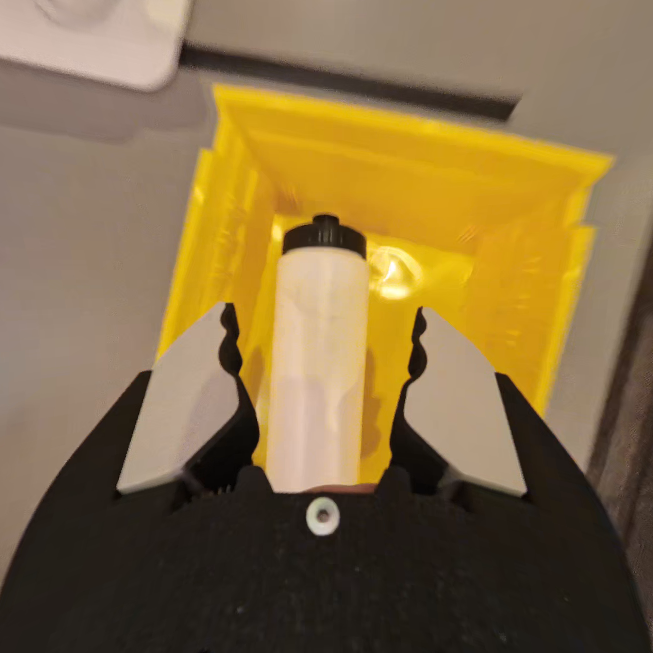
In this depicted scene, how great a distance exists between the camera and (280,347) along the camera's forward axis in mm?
186

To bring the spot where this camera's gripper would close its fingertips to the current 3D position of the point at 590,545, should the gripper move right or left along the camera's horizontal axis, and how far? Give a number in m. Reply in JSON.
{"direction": "right", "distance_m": 0.048}

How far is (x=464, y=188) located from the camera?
0.179m

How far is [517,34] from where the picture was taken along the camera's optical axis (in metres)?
0.236

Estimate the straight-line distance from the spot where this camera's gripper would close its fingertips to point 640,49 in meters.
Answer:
0.355

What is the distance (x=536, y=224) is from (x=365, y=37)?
22.9 centimetres

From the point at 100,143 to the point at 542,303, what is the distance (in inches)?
15.59

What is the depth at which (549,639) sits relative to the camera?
0.122ft

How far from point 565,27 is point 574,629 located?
0.393 m

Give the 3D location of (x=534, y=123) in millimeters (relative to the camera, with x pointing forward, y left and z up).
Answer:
(237, -180, 176)

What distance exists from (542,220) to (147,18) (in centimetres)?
38.3

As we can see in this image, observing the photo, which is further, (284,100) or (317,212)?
(317,212)

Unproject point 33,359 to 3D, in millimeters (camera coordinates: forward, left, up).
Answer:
(274, 293, -33)

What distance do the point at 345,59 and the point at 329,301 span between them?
0.235 m

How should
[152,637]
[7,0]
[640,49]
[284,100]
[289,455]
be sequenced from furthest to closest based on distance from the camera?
[7,0] > [640,49] > [289,455] > [284,100] > [152,637]

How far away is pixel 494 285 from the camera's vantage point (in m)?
0.205

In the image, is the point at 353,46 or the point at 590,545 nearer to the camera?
the point at 590,545

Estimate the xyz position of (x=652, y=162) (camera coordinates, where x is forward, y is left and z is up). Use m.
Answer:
(0.231, -0.275, 0.139)

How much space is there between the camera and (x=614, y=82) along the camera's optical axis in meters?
0.232

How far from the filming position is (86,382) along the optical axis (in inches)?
10.65

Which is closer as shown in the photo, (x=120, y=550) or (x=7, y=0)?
(x=120, y=550)

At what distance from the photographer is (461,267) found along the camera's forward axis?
0.803 ft

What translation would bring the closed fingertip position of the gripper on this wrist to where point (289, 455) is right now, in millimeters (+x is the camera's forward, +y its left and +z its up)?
(34, 23, -94)

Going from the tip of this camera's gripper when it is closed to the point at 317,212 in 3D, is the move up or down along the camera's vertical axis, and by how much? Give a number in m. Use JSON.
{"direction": "up", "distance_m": 0.094}

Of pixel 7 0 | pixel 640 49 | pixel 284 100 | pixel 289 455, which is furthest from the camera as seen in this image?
pixel 7 0

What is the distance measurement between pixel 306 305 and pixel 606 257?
0.866 ft

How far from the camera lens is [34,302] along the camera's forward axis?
27.3 cm
